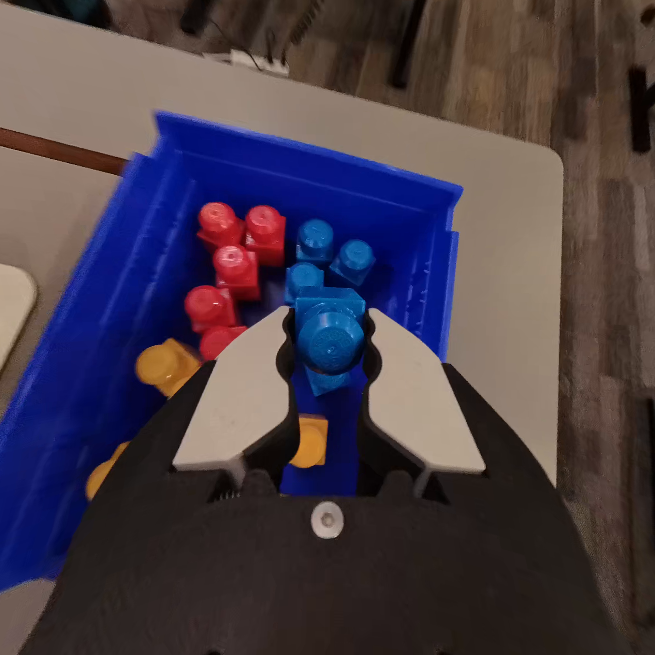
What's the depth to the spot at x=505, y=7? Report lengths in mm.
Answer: 1566 millimetres
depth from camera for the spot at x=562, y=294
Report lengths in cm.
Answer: 118.6 centimetres
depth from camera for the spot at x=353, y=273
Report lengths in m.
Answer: 0.224 metres
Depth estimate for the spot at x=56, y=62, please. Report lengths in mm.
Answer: 302 millimetres
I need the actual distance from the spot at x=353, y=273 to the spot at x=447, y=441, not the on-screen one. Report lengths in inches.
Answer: 6.8 inches
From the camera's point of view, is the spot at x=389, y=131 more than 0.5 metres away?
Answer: no
